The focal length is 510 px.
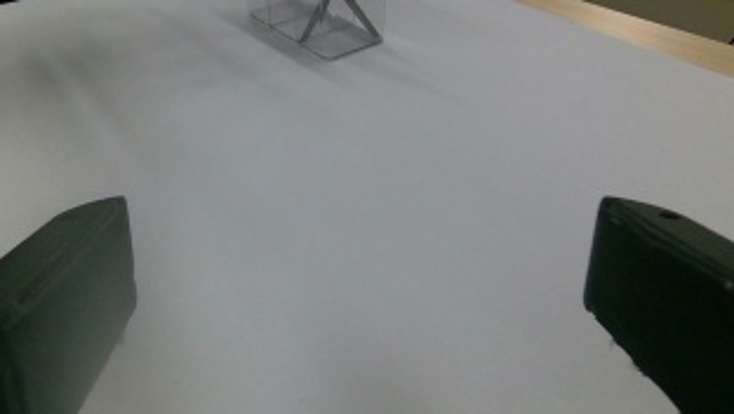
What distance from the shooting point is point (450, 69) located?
0.375 meters

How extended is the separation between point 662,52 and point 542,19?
0.314 ft

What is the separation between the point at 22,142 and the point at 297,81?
186 mm

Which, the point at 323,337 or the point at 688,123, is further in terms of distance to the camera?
the point at 688,123

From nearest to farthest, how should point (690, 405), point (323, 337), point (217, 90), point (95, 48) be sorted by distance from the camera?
point (690, 405), point (323, 337), point (217, 90), point (95, 48)

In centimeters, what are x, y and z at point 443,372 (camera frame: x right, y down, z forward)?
(2.8, 6.1, 19.5)

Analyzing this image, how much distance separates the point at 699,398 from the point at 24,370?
8.6 centimetres

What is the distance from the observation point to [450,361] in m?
0.199

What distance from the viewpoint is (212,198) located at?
0.267 metres

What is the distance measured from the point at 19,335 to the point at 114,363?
0.510 ft

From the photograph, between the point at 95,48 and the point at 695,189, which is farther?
the point at 95,48

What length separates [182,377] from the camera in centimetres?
19.0

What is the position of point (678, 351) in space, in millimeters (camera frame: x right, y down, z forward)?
(43, 20, 76)

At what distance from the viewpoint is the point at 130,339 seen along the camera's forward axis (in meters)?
0.201

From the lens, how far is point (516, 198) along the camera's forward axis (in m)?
0.271

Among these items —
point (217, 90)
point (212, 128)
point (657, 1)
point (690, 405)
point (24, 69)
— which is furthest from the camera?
point (657, 1)

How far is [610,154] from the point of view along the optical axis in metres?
0.301

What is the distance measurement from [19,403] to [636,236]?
0.088 metres

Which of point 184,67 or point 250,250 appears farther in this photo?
point 184,67

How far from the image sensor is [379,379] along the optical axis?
192mm

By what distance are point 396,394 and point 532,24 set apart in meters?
0.352

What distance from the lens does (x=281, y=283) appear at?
8.84 inches

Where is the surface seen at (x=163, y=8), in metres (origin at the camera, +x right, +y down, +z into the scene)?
(-0.197, -0.193, 0.470)
